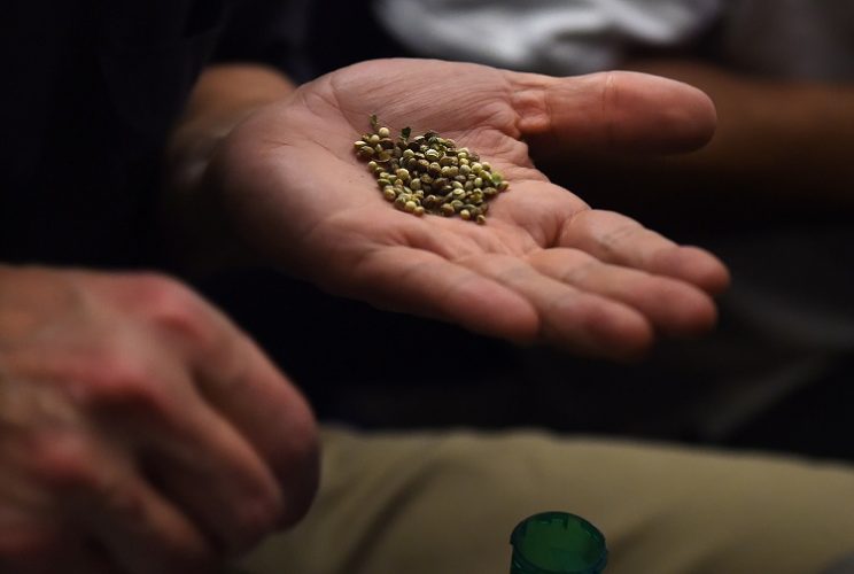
> Between the pile of seeds located at (429, 173) and pixel (161, 220), which is nearer the lens?
[1] the pile of seeds located at (429, 173)
[2] pixel (161, 220)
[1] the pile of seeds located at (429, 173)
> Depth of pixel (470, 18) from the viewer?
[1] 1.957 m
[2] 1.123 m
[3] 0.644 m
[3] 0.644 m
> Looking at this photo, what's the depth of pixel (302, 212)?
[1] 0.485 m
[2] 0.894 m
[1] 0.485 m
> What's the distance to pixel (310, 256) from the camera position?
[1] 0.051 m
[2] 0.483 m
[3] 0.228 m
[4] 0.107 m
[2] 0.483 m
> How far is it from the pile of seeds located at (429, 173) over to pixel (302, 212)?
[1] 0.101 m
[2] 0.047 m
[3] 0.220 m
[2] 0.047 m
> Let me check the distance from pixel (470, 18) to pixel (161, 220).
[1] 0.103 m
[2] 0.145 m
[2] 0.145 m
